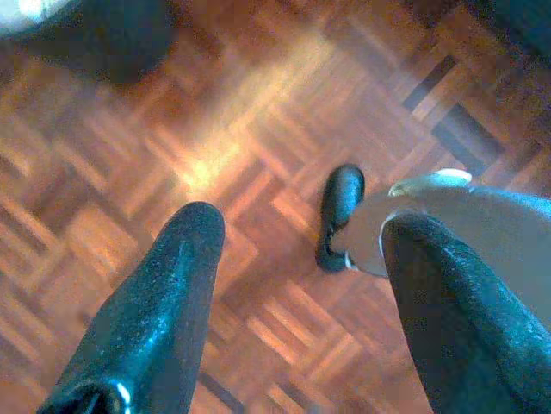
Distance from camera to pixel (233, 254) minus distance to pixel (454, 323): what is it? 60.2 cm
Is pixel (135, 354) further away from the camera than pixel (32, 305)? No
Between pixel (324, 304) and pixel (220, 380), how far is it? 26.5 cm
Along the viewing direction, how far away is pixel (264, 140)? 64.4 cm
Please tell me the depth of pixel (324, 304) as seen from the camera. 66.4 cm
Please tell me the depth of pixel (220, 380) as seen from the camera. 70.0 cm
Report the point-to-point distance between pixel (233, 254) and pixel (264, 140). 22.3 cm
